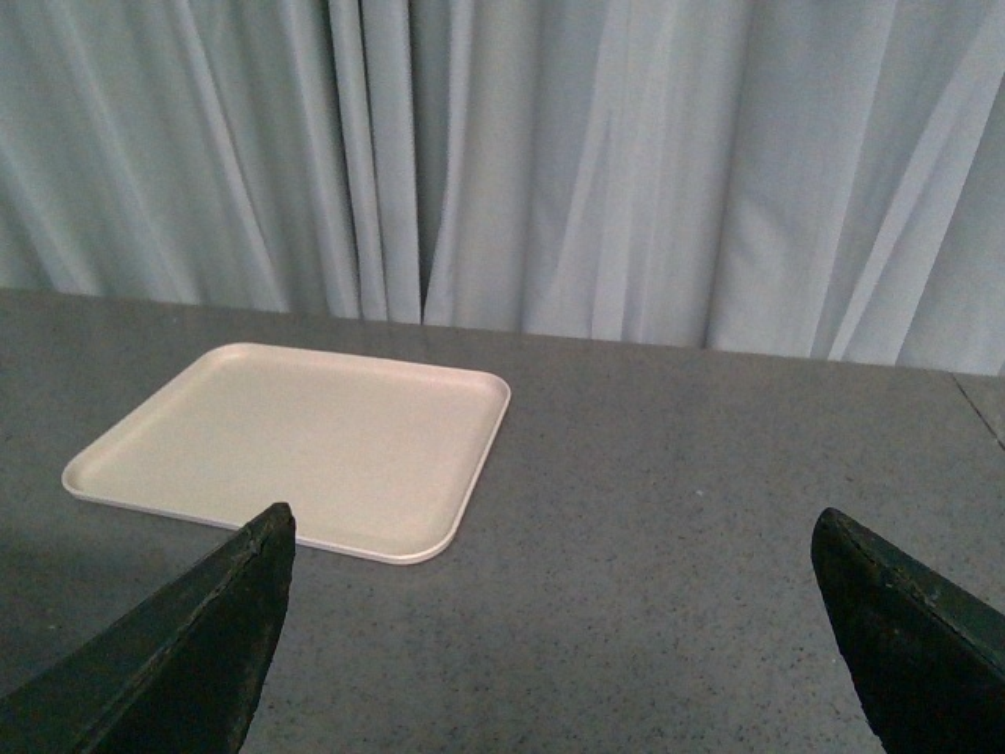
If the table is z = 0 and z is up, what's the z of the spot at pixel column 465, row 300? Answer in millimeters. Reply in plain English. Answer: Relative to the table, the height of the spot at pixel column 465, row 300 is 31 mm.
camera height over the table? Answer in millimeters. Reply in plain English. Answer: The camera is 313 mm above the table.
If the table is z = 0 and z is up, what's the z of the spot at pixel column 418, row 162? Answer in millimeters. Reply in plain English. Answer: Measured up from the table, the spot at pixel column 418, row 162 is at 177 mm.
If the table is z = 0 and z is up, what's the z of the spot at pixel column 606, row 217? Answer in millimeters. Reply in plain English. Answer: The spot at pixel column 606, row 217 is 141 mm above the table.
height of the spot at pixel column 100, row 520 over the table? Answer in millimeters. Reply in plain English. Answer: Measured up from the table, the spot at pixel column 100, row 520 is at 0 mm.
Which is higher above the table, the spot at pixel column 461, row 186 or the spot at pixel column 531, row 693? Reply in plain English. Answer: Of the spot at pixel column 461, row 186 and the spot at pixel column 531, row 693, the spot at pixel column 461, row 186 is higher.
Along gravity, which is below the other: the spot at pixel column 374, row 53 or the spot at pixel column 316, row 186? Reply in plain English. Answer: The one that's lower is the spot at pixel column 316, row 186.
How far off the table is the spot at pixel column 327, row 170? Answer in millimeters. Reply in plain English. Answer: Measured up from the table, the spot at pixel column 327, row 170 is at 169 mm.
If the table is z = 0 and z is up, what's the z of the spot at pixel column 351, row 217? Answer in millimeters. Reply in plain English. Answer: Measured up from the table, the spot at pixel column 351, row 217 is at 117 mm.
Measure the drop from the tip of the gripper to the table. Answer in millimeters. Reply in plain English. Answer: The fingertips are 241 mm off the table.
